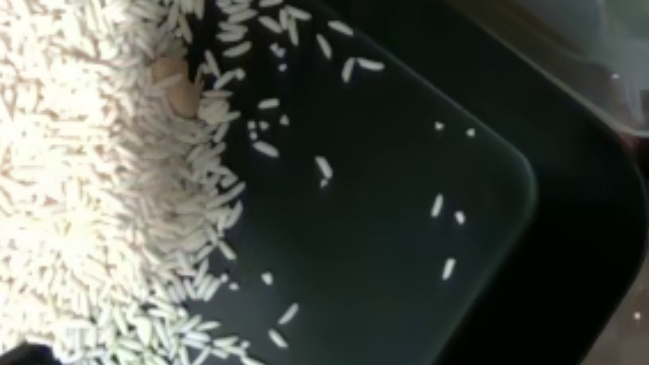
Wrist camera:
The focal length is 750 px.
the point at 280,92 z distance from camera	189 mm
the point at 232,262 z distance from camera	193 mm
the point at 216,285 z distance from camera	194 mm
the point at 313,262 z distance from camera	197 mm
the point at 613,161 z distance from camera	170 mm
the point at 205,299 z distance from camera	194 mm
